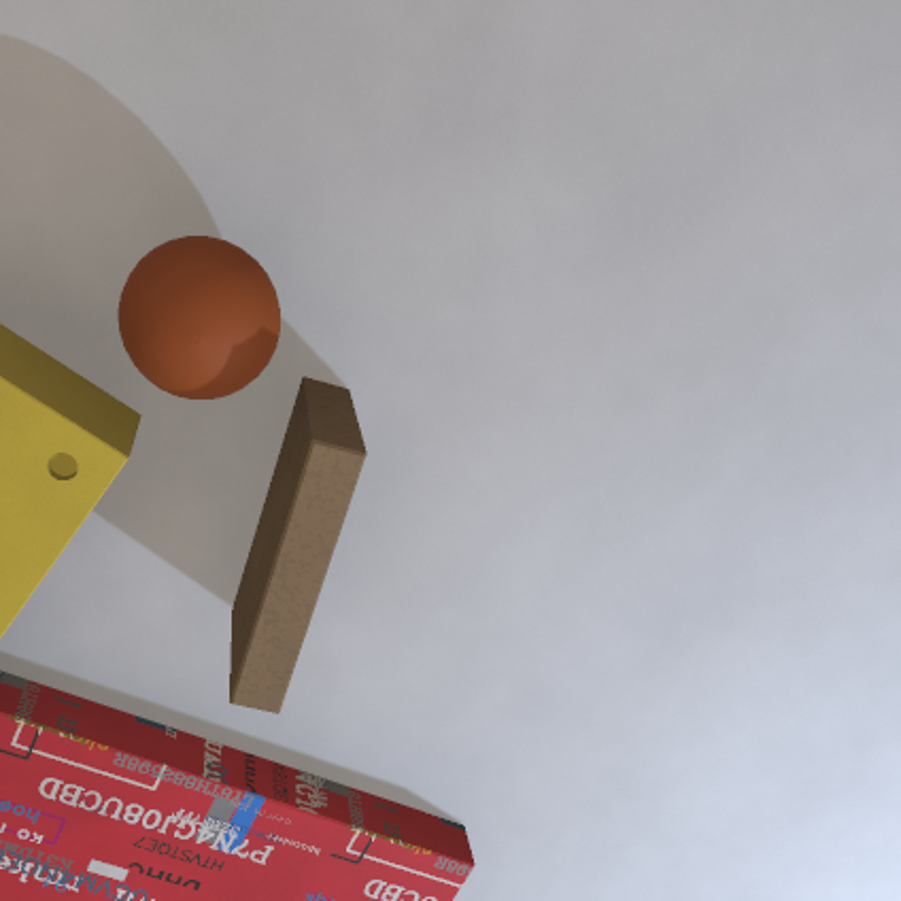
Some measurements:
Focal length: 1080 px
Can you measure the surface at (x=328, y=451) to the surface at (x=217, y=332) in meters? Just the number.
0.040
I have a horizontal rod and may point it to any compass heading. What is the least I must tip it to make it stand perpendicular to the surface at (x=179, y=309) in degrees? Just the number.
67
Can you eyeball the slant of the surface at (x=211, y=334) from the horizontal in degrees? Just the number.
10
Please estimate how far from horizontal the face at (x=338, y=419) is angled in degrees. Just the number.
90
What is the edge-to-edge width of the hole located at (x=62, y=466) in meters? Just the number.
0.008
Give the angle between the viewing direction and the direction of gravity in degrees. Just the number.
23
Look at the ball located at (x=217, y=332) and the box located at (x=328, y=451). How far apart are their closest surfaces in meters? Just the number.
0.014
